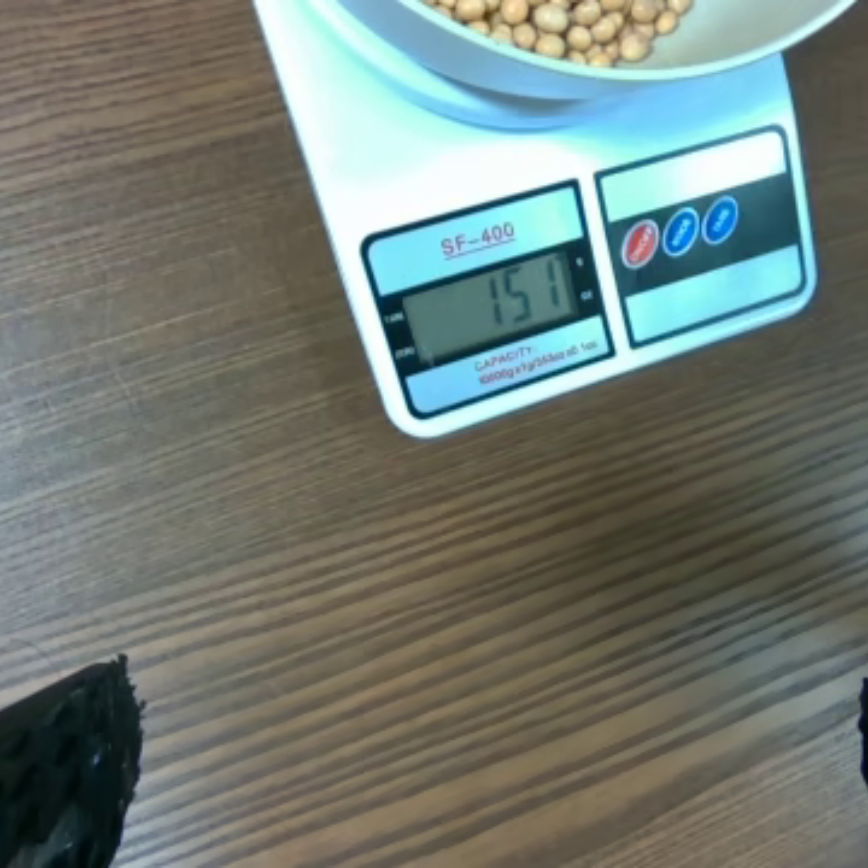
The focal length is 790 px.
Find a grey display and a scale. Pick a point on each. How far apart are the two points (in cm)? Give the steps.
Grey display: at (509, 300), depth ≈ 23.4 cm
Scale: at (575, 237), depth ≈ 23.6 cm
Offset in the image plane ≈ 2.7 cm
Depth offset = 23.6 − 23.4 = 0.2 cm
Total distance = √(offset in the image plane² + depth offset²) = √(2.7² + 0.2²) = 2.7 cm
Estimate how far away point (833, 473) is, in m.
0.293
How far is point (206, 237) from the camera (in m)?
0.227
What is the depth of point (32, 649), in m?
0.226
